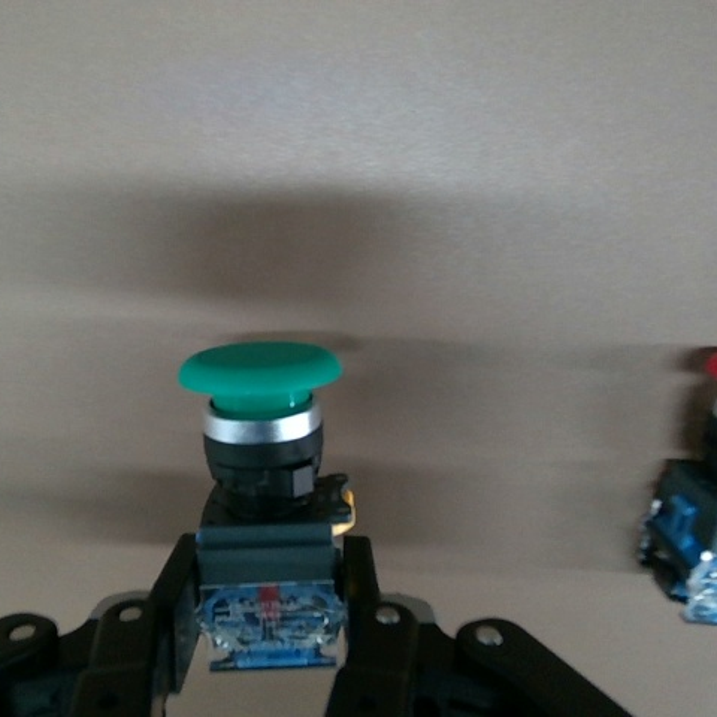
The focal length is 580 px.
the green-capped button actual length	0.038 m
